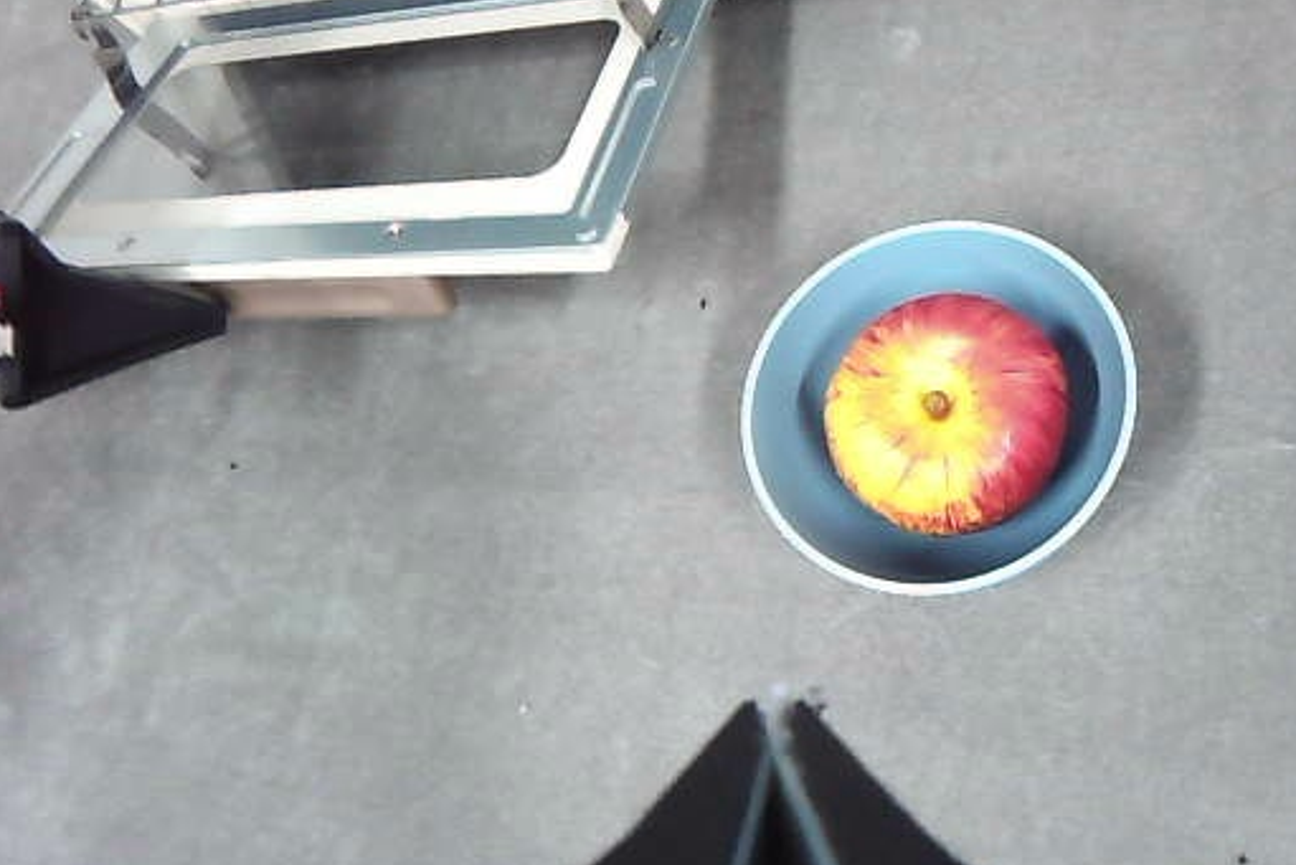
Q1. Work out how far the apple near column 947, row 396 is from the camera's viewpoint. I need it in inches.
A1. 13.5 in

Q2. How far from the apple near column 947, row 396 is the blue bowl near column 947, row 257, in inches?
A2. 2.4 in

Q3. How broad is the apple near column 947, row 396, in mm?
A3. 72 mm

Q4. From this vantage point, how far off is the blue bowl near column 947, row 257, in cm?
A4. 37.8 cm

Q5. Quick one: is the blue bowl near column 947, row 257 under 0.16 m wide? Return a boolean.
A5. true

